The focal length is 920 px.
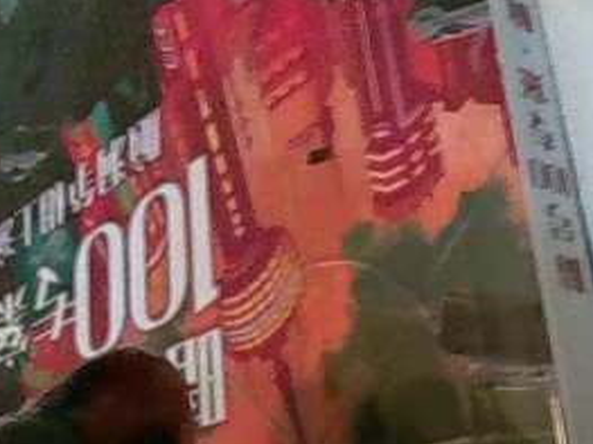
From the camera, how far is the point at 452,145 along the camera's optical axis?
4.11 inches

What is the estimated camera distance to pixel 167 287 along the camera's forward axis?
5.90 inches

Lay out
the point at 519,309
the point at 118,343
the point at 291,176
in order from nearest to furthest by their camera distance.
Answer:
the point at 519,309
the point at 291,176
the point at 118,343

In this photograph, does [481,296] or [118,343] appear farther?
[118,343]

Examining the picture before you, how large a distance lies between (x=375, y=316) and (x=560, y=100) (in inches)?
1.32

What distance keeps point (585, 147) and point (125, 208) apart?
9.0cm

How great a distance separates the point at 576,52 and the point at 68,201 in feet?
0.360

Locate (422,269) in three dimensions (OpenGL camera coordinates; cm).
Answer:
(1.5, -0.6, -10.6)

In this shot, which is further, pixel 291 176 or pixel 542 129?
pixel 291 176

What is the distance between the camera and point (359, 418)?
0.109 metres

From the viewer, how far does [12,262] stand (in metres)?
0.196

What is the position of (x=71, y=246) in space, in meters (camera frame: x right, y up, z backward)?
(-0.042, -0.005, -0.177)

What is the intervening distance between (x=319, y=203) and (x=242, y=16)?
3.7 cm

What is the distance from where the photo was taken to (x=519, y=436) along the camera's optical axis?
0.090 m

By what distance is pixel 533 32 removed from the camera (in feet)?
0.342

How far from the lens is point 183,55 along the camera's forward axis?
0.157 metres

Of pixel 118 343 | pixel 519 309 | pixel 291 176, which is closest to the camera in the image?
pixel 519 309

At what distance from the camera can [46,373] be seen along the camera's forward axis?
0.178 metres

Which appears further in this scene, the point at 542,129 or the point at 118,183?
the point at 118,183

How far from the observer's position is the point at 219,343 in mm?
135

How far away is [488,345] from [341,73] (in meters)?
0.044

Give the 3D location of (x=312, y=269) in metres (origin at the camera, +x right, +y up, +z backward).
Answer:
(0.002, -0.006, -0.122)
